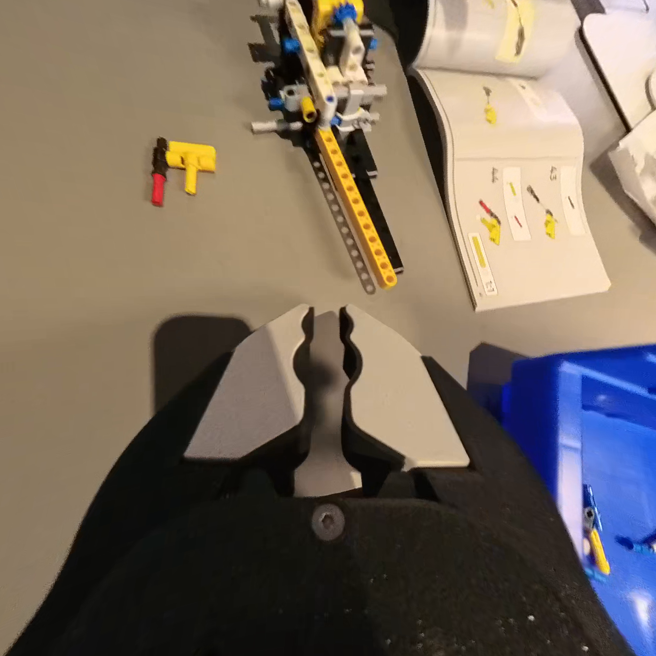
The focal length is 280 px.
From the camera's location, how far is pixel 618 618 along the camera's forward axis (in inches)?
6.42

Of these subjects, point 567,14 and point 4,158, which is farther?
point 567,14

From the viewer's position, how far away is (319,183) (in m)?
0.18

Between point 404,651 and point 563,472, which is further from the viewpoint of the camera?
point 563,472

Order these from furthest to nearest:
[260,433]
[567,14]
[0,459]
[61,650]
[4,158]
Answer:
[567,14], [4,158], [0,459], [260,433], [61,650]

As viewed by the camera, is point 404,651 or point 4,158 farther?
point 4,158

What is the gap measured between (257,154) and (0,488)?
206 mm

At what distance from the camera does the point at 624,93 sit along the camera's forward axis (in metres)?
0.27

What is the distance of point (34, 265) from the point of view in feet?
0.45

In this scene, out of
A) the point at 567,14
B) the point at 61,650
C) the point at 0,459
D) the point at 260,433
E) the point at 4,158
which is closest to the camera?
the point at 61,650

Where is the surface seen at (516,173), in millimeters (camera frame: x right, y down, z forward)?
(140, -115, 208)

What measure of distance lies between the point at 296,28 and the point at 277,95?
36 millimetres

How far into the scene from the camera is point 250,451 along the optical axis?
0.07 m

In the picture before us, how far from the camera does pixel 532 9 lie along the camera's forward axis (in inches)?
8.01

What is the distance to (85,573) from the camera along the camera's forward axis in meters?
0.05

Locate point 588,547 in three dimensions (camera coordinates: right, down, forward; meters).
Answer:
(0.154, 0.130, 0.167)

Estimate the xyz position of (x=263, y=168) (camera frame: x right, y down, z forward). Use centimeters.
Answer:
(-4.0, -9.9, 17.4)

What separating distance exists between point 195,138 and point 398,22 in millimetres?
200

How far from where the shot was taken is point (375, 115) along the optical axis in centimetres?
19.2

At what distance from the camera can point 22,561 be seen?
0.374ft

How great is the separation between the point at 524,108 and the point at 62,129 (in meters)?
0.30

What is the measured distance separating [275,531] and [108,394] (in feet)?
0.41

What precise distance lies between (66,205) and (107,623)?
0.596ft
